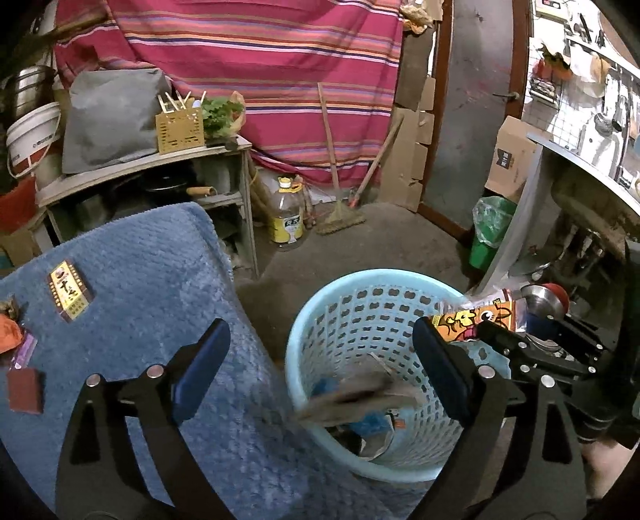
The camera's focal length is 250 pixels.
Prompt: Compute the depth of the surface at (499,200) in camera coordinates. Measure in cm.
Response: 88.4 cm.

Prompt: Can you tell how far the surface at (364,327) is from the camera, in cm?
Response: 34.7 cm.

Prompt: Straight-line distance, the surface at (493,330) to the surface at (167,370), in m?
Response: 0.201 m.

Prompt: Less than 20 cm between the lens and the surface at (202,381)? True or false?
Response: True.

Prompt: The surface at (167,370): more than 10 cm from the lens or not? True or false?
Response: False.

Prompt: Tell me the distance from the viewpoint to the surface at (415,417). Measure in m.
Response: 0.325 m.

